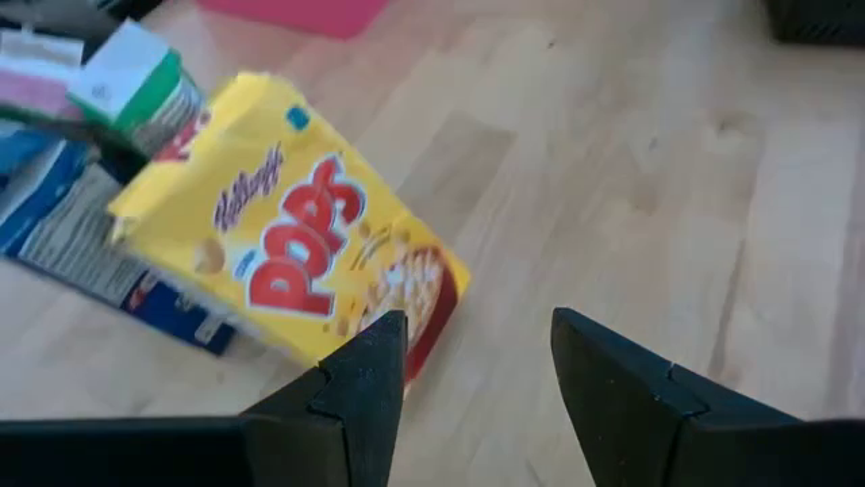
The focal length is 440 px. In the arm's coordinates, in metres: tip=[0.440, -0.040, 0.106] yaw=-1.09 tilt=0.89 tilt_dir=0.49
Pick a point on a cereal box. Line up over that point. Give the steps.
Cereal box: pixel (291, 230)
Spot straight below the gripper: (462, 409)
Gap right in the image ≈ -0.061 m
Gap up in the image ≈ 0.043 m
Image right, in the arm's axes = (cos(yaw), sin(yaw)) = (cos(-1.09), sin(-1.09)) = (0.462, -0.887)
Image up, in the arm's axes = (-sin(yaw), cos(yaw)) = (0.887, 0.462)
Move = gap right × image right + gap up × image up = -0.061 × (0.462, -0.887) + 0.043 × (0.887, 0.462) = (0.010, 0.074) m
New position = tip + move = (0.440, -0.040) + (0.010, 0.074) = (0.450, 0.034) m
Length of the move = √(0.010² + 0.074²) = 0.075 m
Lined up already (within 0.02 m)? 0.075 ≥ 0.02, so no
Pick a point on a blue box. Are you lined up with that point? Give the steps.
Blue box: pixel (81, 244)
Spot straight below the gripper: (462, 409)
Gap right in the image ≈ -0.139 m
Gap up in the image ≈ 0.042 m
Image right, in the arm's axes = (cos(yaw), sin(yaw)) = (cos(-1.09), sin(-1.09)) = (0.462, -0.887)
Image up, in the arm's axes = (-sin(yaw), cos(yaw)) = (0.887, 0.462)
Move = gap right × image right + gap up × image up = -0.139 × (0.462, -0.887) + 0.042 × (0.887, 0.462) = (-0.027, 0.143) m
New position = tip + move = (0.440, -0.040) + (-0.027, 0.143) = (0.413, 0.103) m
Length of the move = √((-0.027)² + 0.143²) = 0.146 m
Lined up (within 0.02 m)? 0.146 ≥ 0.02, so no
